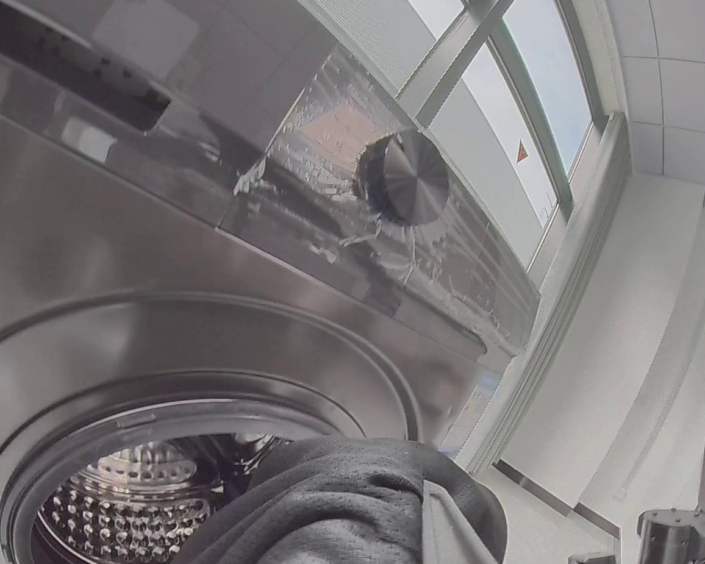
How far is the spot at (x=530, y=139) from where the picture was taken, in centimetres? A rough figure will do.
147cm
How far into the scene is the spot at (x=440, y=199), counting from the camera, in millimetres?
200mm
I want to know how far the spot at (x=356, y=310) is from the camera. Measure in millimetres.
209mm
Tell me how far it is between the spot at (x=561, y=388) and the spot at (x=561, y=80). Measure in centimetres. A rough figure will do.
204cm
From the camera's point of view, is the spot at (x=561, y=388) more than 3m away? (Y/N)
N
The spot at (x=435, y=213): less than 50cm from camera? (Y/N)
Y
